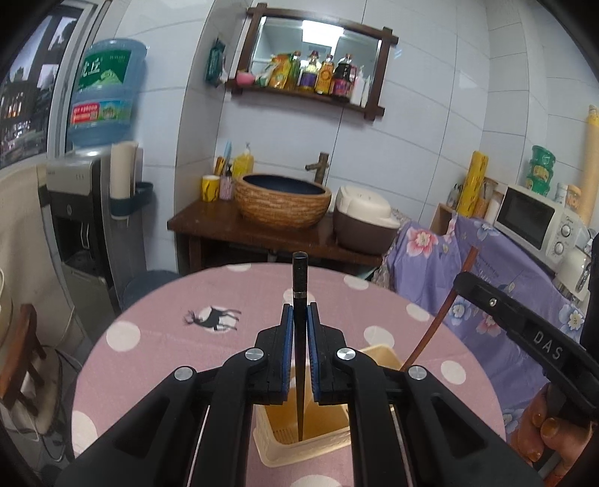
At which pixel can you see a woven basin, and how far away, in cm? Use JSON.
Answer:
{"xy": [282, 204], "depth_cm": 73.9}

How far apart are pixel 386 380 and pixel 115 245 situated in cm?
88.2

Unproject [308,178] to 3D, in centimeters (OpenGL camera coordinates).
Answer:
(4.1, 36.5, -111.8)

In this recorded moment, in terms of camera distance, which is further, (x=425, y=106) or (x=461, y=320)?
(x=425, y=106)

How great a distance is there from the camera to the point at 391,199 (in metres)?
1.164

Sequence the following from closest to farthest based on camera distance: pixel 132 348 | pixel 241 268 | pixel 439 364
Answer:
pixel 132 348 < pixel 439 364 < pixel 241 268

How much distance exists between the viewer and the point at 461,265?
0.863m

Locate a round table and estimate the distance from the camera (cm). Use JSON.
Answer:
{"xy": [168, 322], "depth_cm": 35.5}

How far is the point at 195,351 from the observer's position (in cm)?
32.2

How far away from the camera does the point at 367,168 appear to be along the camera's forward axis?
3.582 feet

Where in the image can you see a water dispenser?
(84, 209)

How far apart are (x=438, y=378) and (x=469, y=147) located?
1.314 metres

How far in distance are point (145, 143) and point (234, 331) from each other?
0.759m

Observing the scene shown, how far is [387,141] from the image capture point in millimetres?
1022

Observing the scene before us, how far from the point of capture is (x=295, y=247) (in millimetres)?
764

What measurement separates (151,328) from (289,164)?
3.173 ft

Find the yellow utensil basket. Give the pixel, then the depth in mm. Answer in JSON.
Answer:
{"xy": [299, 446], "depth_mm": 118}

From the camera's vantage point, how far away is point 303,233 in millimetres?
824

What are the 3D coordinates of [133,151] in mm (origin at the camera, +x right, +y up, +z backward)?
(-485, 292, -493)

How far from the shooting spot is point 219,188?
0.989 metres

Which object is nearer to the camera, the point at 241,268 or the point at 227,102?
the point at 241,268

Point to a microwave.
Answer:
(539,224)

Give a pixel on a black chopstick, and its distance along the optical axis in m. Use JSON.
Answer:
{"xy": [300, 299], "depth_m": 0.109}
